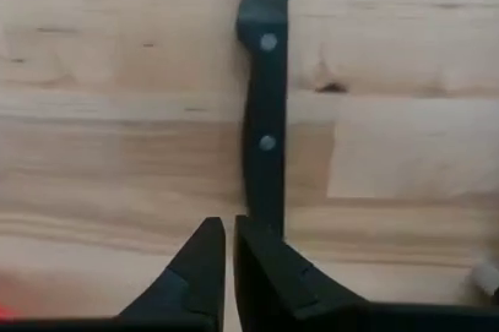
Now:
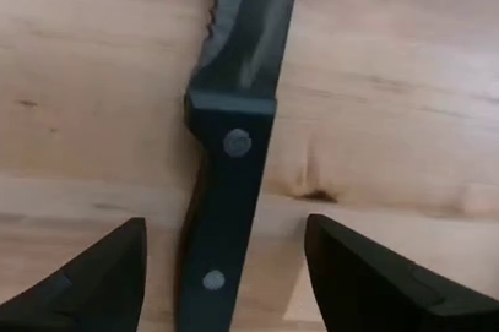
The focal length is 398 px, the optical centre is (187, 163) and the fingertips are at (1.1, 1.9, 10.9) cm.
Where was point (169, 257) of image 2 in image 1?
[237, 145]
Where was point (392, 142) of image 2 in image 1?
[376, 43]
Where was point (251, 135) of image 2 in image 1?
[276, 35]
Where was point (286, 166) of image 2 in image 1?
[307, 69]
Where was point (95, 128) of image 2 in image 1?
[186, 56]
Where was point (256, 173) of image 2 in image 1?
[283, 64]
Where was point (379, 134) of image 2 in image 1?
[365, 38]
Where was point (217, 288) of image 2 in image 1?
[270, 149]
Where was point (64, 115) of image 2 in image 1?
[169, 50]
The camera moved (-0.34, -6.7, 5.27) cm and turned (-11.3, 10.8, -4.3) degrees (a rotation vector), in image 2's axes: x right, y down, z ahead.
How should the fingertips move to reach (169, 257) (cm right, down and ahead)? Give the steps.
Match in image 1: (237, 145)
Lens distortion: small
With the camera's turn undone = (237, 145) rotated by (11.3, -10.8, 4.3) degrees = (166, 66)
Shift in y = 66 − 257 = -191 px
Pixels from centre = 66 − 163 = -97 px
Depth = (focal length × move down − pixels from centre × move ahead) ÷ shift = (398 × (-6.7) − (-97) × 5.27) ÷ (-191) = (-2666.6 − (-511.19)) ÷ (-191) = -2155.41 ÷ (-191) = 11.3 cm
Right of the camera = (x − centre x) × depth ÷ focal length = (169 − 187) × 11.3 ÷ 398 = -0.5 cm
Down from the camera = (y − centre y) × depth ÷ focal length = (257 − 163) × 11.3 ÷ 398 = 2.7 cm
Offset = (right, down, depth) − fingertips = (-0.5, 2.7, 11.3) − (1.1, 1.9, 10.9) = (-1.6, 0.8, 0.4) cm
Between the fingers? yes
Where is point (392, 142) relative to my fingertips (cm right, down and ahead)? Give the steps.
Match in image 1: (376, 43)
Lens distortion: small
With the camera's turn undone = (376, 43) rotated by (11.3, -10.8, 4.3) degrees = (312, -24)
Shift in y = -24 − 142 = -166 px
Pixels from centre = -24 − 163 = -187 px
Depth = (focal length × move down − pixels from centre × move ahead) ÷ shift = (398 × (-6.7) − (-187) × 5.27) ÷ (-166) = (-2666.6 − (-985.49)) ÷ (-166) = -1681.11 ÷ (-166) = 10.1 cm
Right of the camera = (x − centre x) × depth ÷ focal length = (392 − 187) × 10.1 ÷ 398 = 5.2 cm
Down from the camera = (y − centre y) × depth ÷ focal length = (142 − 163) × 10.1 ÷ 398 = -0.5 cm
Offset = (right, down, depth) − fingertips = (5.2, -0.5, 10.1) − (1.1, 1.9, 10.9) = (4.1, -2.4, -0.8) cm
Between the fingers? no
